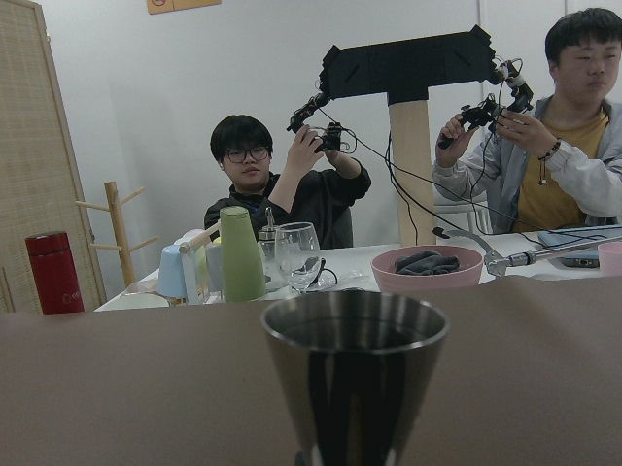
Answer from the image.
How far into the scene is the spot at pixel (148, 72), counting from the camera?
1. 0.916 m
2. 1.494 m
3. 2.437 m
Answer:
3. 2.437 m
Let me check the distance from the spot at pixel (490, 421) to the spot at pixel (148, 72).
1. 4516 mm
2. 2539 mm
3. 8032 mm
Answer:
2. 2539 mm
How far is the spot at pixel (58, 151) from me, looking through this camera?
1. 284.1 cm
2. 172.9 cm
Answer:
2. 172.9 cm
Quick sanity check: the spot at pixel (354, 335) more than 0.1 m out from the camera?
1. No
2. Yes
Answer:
2. Yes
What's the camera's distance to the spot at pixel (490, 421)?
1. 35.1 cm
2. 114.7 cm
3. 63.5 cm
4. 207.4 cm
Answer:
1. 35.1 cm
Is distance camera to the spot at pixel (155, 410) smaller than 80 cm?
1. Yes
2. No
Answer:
1. Yes
